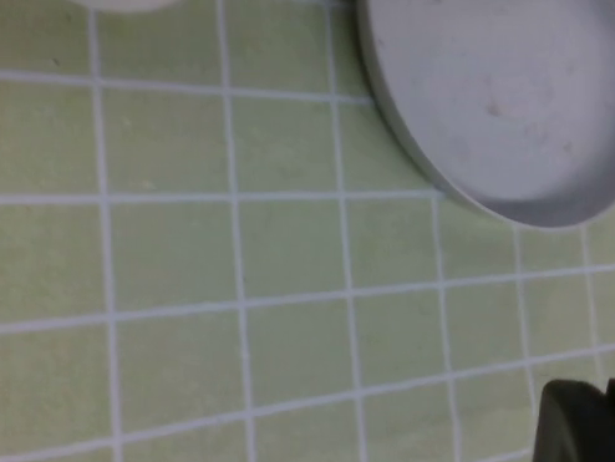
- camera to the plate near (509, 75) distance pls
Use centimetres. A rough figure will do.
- 38cm.
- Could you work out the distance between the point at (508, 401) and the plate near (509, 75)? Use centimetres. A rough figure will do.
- 16cm.
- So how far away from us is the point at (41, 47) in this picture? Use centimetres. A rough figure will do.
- 26cm.
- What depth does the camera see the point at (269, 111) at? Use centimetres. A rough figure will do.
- 30cm.
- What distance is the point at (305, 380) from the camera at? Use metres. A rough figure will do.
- 0.28m.
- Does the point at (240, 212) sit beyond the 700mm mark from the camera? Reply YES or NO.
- NO.
